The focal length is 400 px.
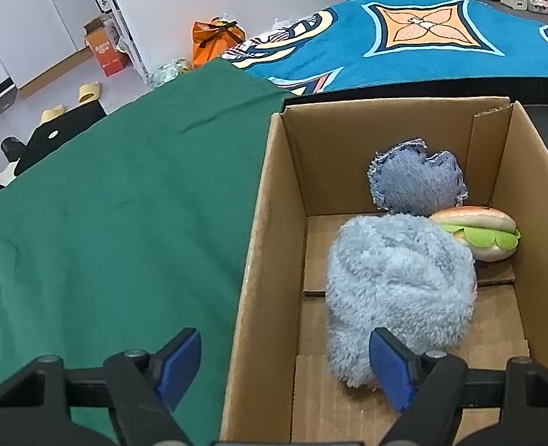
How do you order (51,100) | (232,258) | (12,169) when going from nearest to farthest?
(232,258), (12,169), (51,100)

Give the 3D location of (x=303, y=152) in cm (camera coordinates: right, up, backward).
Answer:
(1.9, 4.6, -25.4)

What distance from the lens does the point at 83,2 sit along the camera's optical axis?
6.445 ft

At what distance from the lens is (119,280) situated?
32.8cm

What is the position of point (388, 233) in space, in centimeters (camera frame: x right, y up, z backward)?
(5.6, -0.5, -18.6)

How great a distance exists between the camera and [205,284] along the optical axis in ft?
0.985

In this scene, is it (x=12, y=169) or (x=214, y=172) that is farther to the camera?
(x=12, y=169)

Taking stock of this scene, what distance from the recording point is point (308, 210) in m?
0.290

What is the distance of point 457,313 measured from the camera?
15.9 centimetres

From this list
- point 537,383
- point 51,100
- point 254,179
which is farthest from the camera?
point 51,100

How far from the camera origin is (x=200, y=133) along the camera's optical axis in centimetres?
44.3

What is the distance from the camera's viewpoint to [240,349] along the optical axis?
0.458ft

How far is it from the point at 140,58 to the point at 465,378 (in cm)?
172.8

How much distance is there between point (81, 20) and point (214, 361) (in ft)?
8.301

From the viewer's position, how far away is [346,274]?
0.177m

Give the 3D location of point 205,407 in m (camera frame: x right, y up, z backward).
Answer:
(-0.046, -0.119, -0.234)

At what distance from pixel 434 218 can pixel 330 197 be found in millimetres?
83

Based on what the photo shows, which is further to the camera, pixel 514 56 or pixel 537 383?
pixel 514 56

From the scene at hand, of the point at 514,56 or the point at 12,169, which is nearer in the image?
the point at 514,56

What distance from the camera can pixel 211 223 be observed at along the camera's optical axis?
0.343m

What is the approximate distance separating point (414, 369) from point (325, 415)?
12.1 cm

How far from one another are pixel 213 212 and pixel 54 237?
0.202m

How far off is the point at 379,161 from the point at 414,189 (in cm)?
2.8
